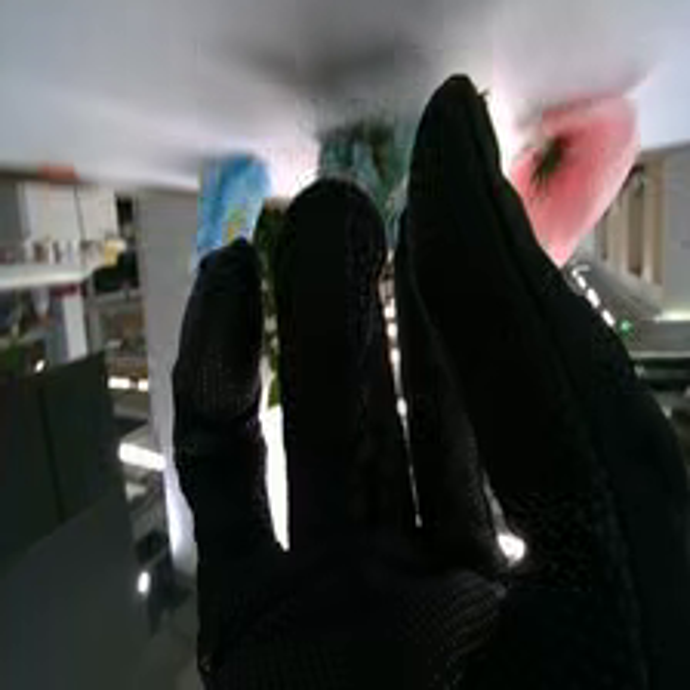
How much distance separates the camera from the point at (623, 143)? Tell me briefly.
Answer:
Close to 5.3 inches.
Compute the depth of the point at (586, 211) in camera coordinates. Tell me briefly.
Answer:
5.6 inches, roughly.
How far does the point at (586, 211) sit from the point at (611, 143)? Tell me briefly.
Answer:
Approximately 0.6 inches.
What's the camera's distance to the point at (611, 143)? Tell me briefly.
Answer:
Close to 5.4 inches.
